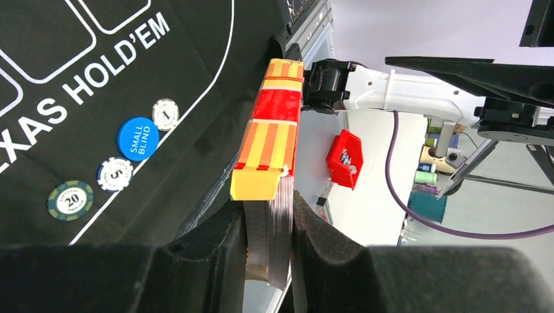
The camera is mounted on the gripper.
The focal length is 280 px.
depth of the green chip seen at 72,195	10.7 in.
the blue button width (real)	1.9 in.
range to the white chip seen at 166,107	13.6 in.
